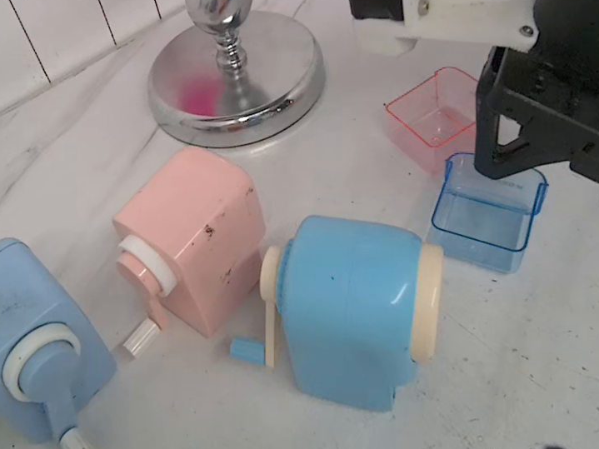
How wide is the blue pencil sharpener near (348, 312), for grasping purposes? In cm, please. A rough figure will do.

approx. 8 centimeters

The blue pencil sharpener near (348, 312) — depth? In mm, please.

approx. 228 millimeters

